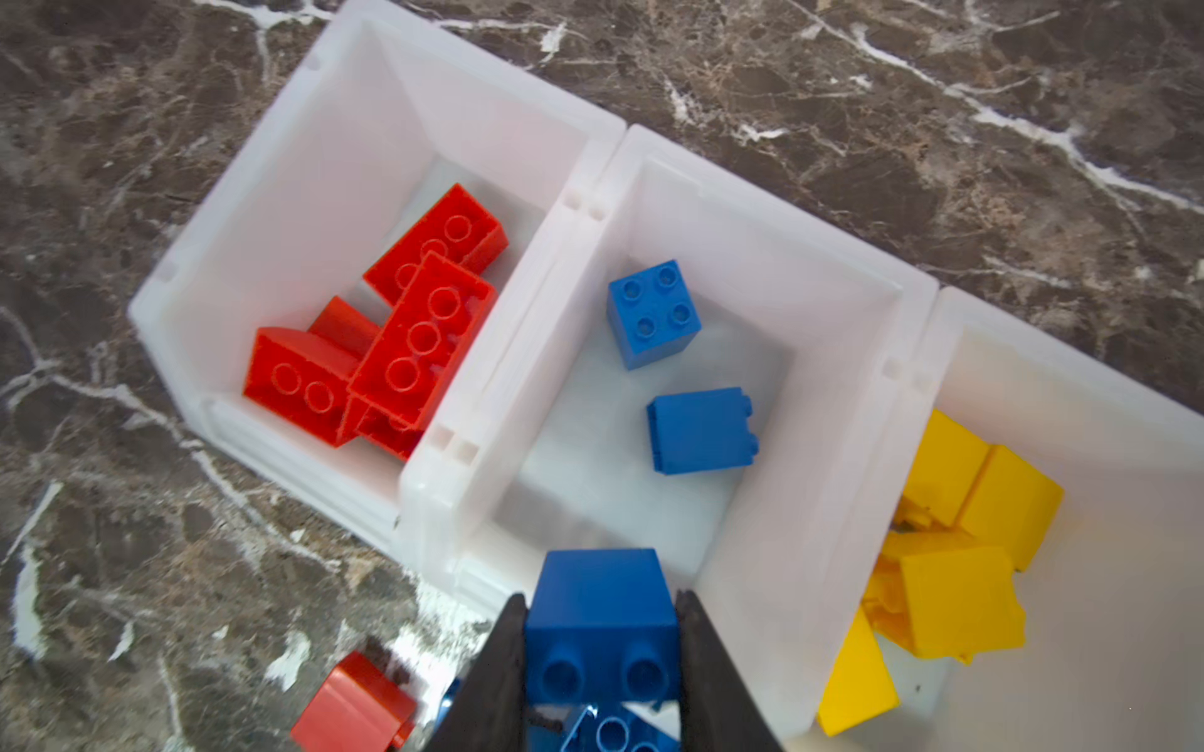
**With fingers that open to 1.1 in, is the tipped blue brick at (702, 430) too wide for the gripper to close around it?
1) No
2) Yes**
2

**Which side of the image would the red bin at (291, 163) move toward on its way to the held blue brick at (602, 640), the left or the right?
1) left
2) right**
2

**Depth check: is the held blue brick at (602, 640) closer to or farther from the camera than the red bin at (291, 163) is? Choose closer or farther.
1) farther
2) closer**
2

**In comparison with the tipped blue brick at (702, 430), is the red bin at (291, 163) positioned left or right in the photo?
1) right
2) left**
2

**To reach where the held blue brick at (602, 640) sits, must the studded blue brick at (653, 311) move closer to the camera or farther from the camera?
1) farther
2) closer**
2

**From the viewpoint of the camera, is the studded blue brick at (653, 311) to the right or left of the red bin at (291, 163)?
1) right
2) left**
1

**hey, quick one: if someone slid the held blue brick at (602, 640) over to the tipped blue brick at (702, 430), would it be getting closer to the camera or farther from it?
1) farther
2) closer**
1

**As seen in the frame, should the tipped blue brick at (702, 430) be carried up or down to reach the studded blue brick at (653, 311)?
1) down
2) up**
2

